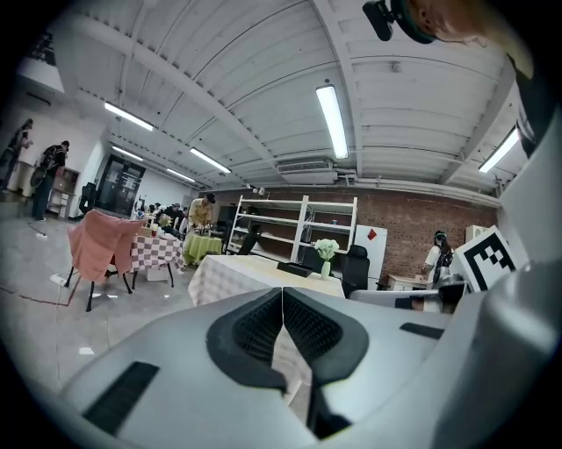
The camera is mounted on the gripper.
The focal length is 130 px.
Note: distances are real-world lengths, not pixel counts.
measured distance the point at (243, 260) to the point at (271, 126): 231.9cm.
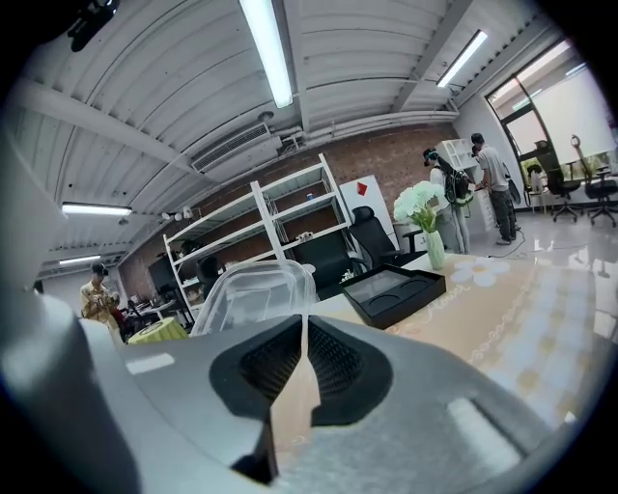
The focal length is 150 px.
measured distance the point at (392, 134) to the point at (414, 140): 50.7cm.
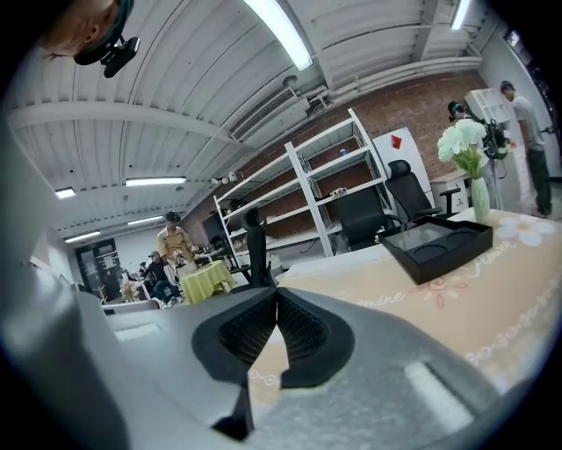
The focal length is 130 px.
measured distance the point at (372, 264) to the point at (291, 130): 264.1cm.
